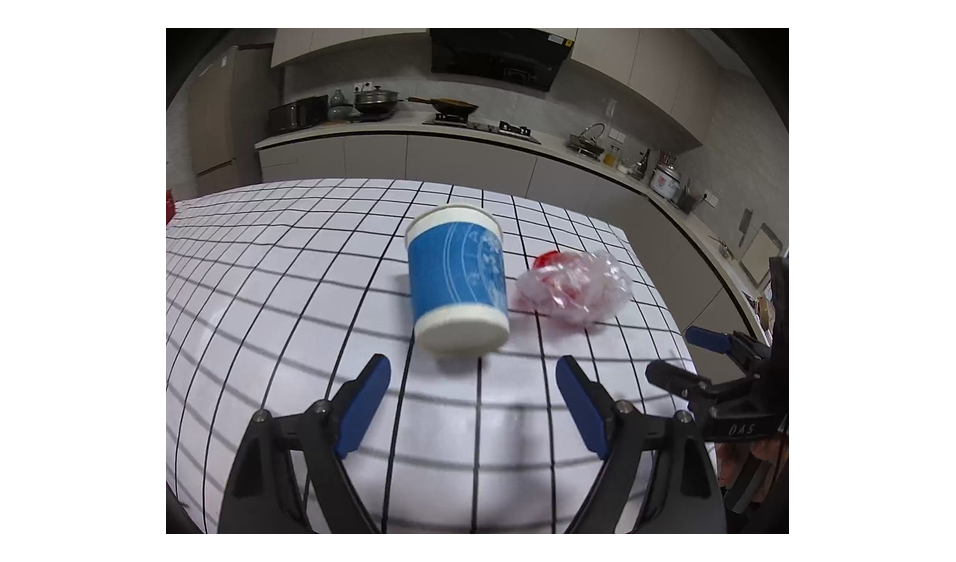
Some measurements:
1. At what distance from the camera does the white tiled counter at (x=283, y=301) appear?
Approx. 0.152 m.
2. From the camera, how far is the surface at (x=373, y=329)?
Approx. 0.154 m.
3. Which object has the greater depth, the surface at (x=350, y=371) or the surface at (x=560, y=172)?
The surface at (x=560, y=172).
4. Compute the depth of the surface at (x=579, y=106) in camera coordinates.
Approx. 1.282 m.
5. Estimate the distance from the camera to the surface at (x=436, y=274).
Approx. 0.130 m.
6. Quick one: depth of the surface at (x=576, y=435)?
Approx. 0.123 m.
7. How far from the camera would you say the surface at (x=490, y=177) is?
Approx. 1.312 m.
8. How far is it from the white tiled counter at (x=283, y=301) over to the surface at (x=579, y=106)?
Approx. 2.103 m.
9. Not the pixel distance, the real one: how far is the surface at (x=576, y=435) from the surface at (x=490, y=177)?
Approx. 1.431 m.
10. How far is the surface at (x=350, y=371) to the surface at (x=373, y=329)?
Approx. 0.035 m.
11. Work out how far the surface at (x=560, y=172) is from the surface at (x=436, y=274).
Approx. 1.443 m.
